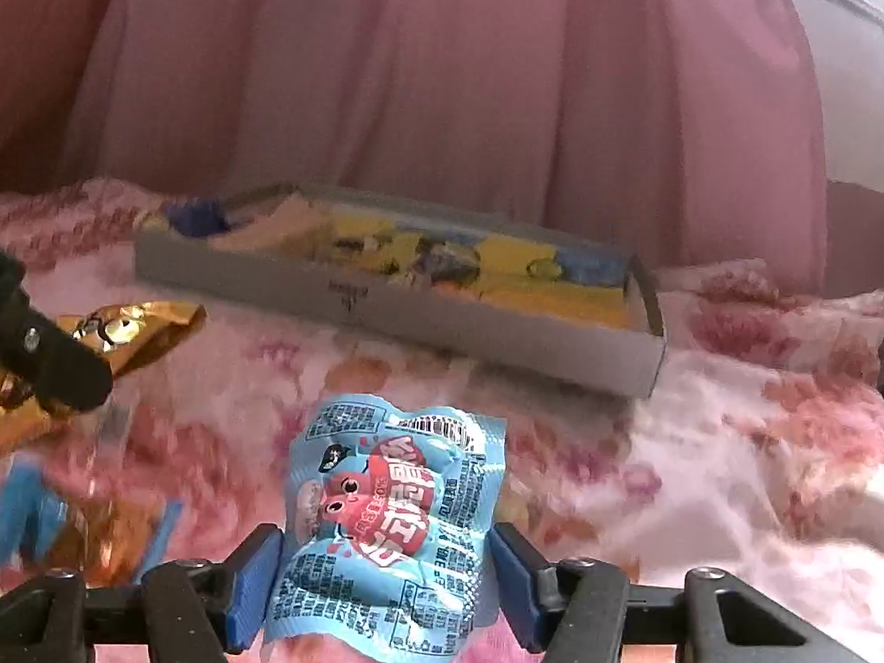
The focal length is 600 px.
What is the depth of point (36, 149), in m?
0.638
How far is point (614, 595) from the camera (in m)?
0.085
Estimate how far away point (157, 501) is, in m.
0.273
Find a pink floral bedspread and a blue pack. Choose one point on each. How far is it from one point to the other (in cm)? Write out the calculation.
Pink floral bedspread: pixel (761, 462), depth ≈ 30.2 cm
Blue pack: pixel (389, 494), depth ≈ 13.9 cm
Offset in the image plane ≈ 22.3 cm
Depth offset = 30.2 − 13.9 = 16.3 cm
Total distance = √(offset in the image plane² + depth offset²) = √(22.3² + 16.3²) = 27.6 cm
